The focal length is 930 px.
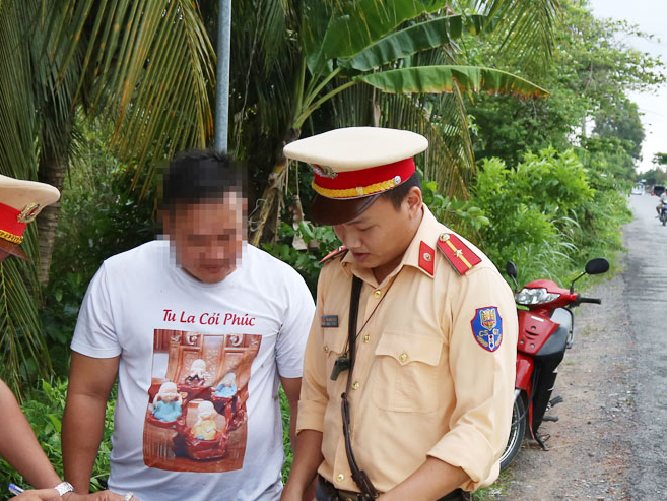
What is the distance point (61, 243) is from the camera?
8843 mm

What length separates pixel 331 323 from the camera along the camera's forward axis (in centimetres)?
245

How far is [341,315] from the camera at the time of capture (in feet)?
7.97

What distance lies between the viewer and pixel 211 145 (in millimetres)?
4750

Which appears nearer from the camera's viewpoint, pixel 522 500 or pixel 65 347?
pixel 522 500

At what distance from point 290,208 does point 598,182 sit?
1512 centimetres

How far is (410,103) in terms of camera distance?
8.94 metres

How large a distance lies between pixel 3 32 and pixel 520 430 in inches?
142

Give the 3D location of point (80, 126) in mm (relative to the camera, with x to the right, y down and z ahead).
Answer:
(-2209, -1079, 8118)

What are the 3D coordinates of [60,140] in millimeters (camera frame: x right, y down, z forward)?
(-1704, -682, 5791)

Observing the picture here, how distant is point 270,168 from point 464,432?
6530mm

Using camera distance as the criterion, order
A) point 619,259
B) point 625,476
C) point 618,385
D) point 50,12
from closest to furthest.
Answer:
point 50,12 → point 625,476 → point 618,385 → point 619,259

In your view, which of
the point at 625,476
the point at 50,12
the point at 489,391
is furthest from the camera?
the point at 625,476

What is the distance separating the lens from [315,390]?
8.31ft

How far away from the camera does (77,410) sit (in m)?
2.70

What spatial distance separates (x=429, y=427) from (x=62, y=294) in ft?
16.4

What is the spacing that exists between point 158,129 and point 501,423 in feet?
8.86

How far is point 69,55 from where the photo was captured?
168 inches

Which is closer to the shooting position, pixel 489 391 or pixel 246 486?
pixel 489 391

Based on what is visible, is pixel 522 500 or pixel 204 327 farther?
pixel 522 500

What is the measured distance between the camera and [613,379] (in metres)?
8.03

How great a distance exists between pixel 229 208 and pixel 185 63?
6.31 ft

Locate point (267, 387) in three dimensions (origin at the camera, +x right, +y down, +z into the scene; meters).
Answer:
(-0.19, 0.40, 2.69)
